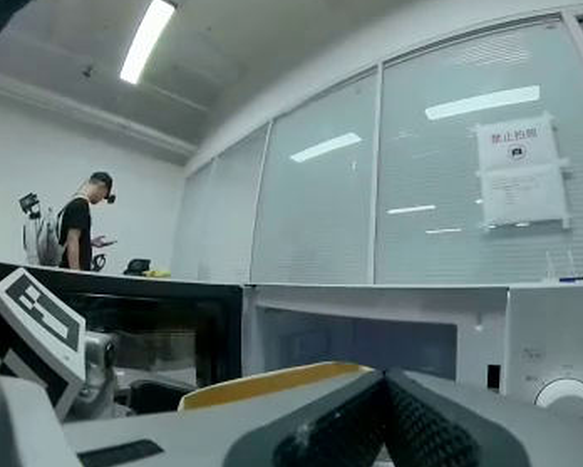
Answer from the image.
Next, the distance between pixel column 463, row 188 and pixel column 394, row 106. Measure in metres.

0.632 m

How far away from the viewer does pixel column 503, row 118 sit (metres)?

0.743 m

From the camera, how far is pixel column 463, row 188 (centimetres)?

84.1 cm

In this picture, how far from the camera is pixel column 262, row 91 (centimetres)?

245.5 cm

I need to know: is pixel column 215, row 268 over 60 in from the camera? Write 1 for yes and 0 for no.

1

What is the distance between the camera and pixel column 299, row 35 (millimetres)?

2240 mm

